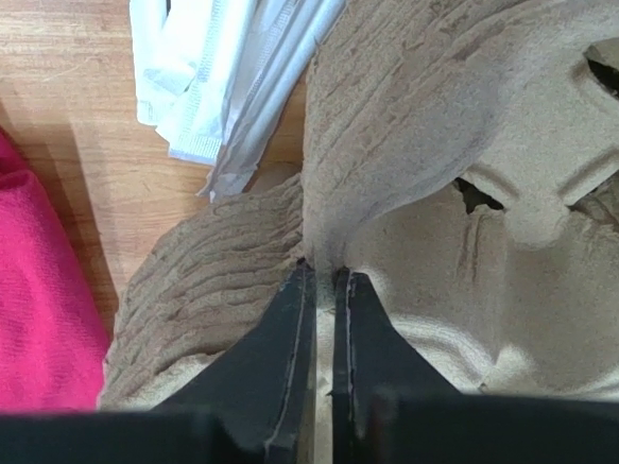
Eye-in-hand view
Out of pixel 263,237 and pixel 223,387, which is closer in?
Answer:
Pixel 223,387
Out of pixel 445,113 and pixel 502,253, which is closer in?
Answer:
Pixel 445,113
Out of pixel 614,78 and pixel 568,22, which is closer in?
Answer:
Pixel 568,22
For this image, determine the depth of pixel 407,165. Spell it out.
Answer:
One hundred twenty-four millimetres
